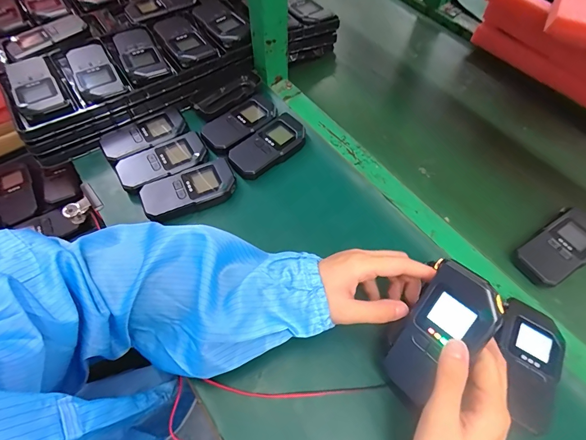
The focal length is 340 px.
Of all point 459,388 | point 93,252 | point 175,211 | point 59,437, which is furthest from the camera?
point 175,211

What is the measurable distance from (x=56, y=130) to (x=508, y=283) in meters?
0.58

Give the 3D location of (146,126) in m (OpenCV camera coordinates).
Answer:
(-0.212, -0.136, 0.491)

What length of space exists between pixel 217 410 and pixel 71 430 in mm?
278

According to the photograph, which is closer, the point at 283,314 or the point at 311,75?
the point at 283,314

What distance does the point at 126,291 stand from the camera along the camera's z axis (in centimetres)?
32.2

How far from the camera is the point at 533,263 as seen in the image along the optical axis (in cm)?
39.2

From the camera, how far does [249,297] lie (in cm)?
31.3

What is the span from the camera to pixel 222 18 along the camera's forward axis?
535mm

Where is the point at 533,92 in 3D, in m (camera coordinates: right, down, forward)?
(0.417, -0.221, 0.589)

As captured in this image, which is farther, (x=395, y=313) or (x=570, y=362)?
(x=570, y=362)

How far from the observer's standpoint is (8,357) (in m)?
0.22

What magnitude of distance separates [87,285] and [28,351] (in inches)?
3.26

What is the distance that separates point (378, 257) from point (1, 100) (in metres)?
0.63

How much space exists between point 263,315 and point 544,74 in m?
0.59

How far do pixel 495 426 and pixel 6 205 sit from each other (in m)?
0.67

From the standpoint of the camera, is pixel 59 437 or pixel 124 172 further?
pixel 124 172

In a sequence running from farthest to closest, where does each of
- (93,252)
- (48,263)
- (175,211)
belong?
(175,211) → (93,252) → (48,263)

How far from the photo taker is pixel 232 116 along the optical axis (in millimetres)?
494

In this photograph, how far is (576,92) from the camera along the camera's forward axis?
1.754 feet

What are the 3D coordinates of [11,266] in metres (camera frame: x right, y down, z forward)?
(-0.229, 0.038, 0.277)

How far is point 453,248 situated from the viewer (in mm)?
411

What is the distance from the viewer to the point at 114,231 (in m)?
0.36
